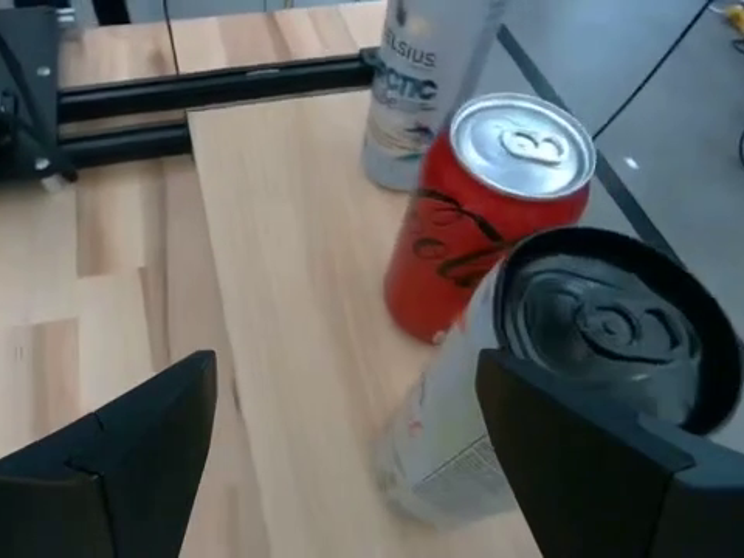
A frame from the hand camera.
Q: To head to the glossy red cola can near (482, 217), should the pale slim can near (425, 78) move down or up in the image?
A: Down
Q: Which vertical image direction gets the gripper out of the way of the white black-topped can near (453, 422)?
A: Up
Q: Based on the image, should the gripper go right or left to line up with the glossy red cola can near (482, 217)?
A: Right
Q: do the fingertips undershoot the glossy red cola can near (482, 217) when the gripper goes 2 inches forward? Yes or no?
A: Yes
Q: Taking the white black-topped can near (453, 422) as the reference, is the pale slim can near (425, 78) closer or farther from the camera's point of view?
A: Farther
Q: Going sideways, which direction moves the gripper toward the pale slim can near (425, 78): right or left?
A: Right
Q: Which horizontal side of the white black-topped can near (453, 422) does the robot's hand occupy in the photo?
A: Left
